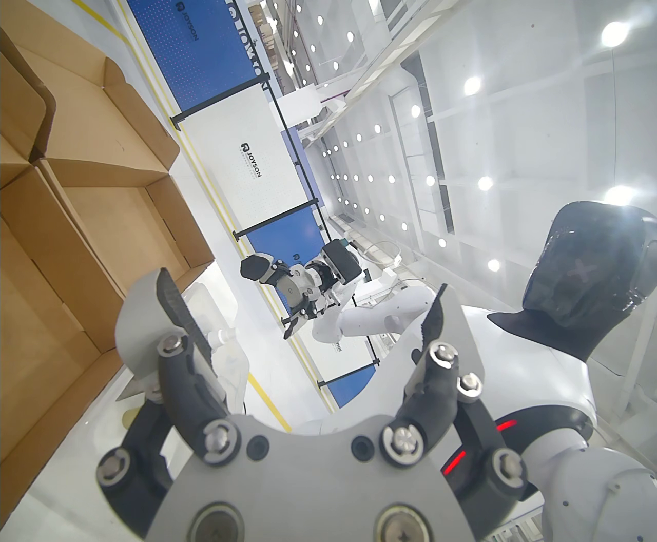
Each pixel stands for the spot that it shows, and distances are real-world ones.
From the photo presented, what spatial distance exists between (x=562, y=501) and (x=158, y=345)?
1.451ft

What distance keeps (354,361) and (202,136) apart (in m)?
4.055

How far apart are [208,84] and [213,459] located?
427.2 centimetres

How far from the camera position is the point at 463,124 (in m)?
3.387

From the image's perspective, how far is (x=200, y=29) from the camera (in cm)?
297.6

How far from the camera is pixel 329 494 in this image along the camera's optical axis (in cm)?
5.1

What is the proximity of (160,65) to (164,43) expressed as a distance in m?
0.281

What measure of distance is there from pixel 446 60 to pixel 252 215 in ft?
11.440

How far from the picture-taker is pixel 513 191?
309.9 cm

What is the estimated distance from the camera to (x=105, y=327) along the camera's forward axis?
28.1 centimetres

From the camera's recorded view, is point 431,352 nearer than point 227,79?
Yes

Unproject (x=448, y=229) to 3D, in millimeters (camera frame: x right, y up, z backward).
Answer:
(2443, 821, -4415)

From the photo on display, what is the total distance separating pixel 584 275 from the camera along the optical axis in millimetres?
360

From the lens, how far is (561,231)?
1.317 feet

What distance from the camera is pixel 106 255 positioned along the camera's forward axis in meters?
0.358

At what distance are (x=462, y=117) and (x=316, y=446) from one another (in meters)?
4.534

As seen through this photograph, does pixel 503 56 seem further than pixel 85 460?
Yes

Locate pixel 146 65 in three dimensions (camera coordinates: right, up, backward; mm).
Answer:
(-2230, 2767, -3006)

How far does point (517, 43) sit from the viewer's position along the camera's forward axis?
2377 millimetres

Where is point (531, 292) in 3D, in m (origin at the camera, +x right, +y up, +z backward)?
(0.398, -0.032, -0.432)

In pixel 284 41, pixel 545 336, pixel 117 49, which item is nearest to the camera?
pixel 545 336

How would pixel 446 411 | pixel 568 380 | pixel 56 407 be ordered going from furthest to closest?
pixel 568 380, pixel 56 407, pixel 446 411

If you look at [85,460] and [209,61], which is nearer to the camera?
[85,460]
